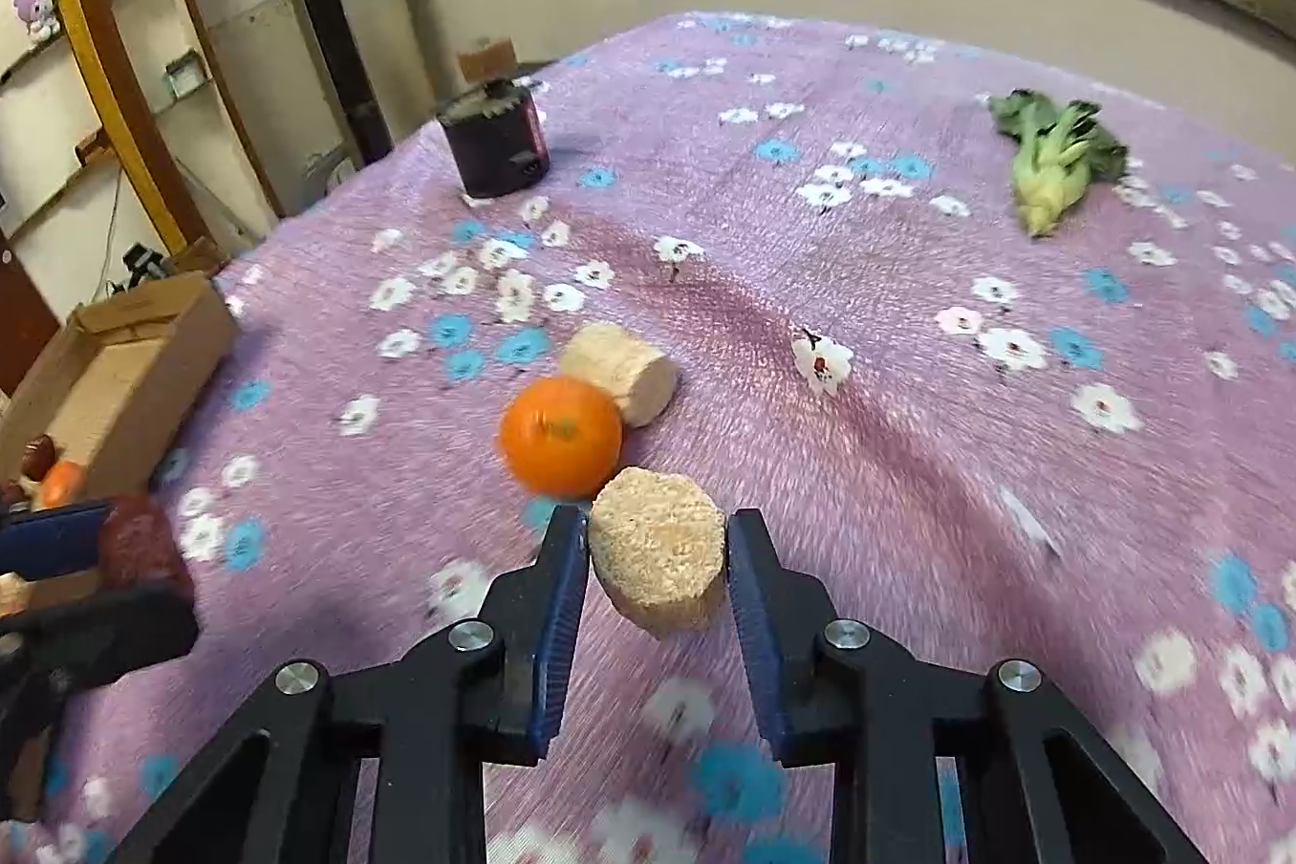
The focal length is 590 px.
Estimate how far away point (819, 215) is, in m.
0.27
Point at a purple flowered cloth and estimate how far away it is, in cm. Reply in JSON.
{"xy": [1112, 449], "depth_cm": 15.2}
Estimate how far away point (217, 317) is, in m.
0.25
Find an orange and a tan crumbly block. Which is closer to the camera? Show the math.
Orange: pixel (560, 432), depth ≈ 17.1 cm
Tan crumbly block: pixel (656, 531), depth ≈ 12.0 cm
Comparison: 12.0 < 17.1
Answer: tan crumbly block
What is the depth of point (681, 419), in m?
0.19
